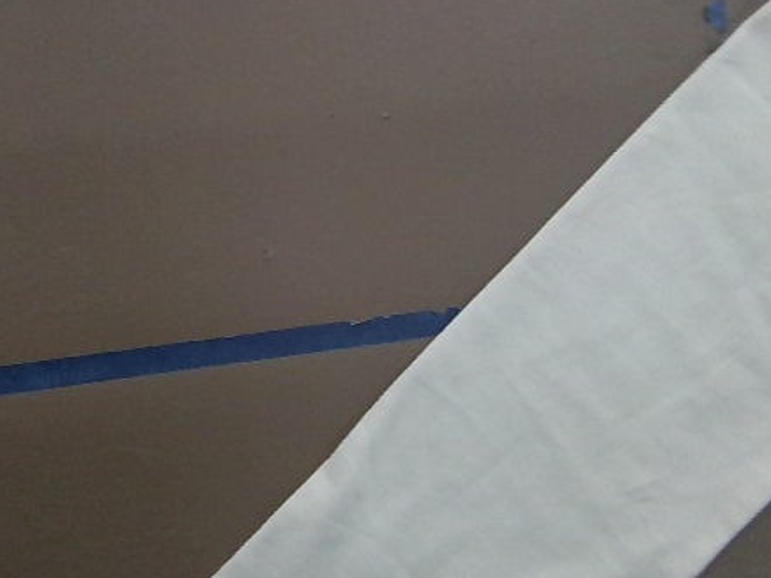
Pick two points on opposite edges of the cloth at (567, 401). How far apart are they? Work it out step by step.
Actual span ≈ 13.1 cm
Endpoints: (469, 306), (720, 548)
Span in the image = √((720 − 469)² + (548 − 306)²) = 349 px
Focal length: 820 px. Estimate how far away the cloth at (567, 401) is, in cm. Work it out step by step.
Depth = focal length × actual span ÷ span in the image = 820 × 13.1 ÷ 349 = 30.8 cm
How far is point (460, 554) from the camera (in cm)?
29.7
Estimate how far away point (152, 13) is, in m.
0.305
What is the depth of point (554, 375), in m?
0.308
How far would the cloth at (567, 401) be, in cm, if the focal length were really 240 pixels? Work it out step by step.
Depth = focal length × actual span ÷ span in the image = 240 × 13.1 ÷ 349 = 9.0 cm
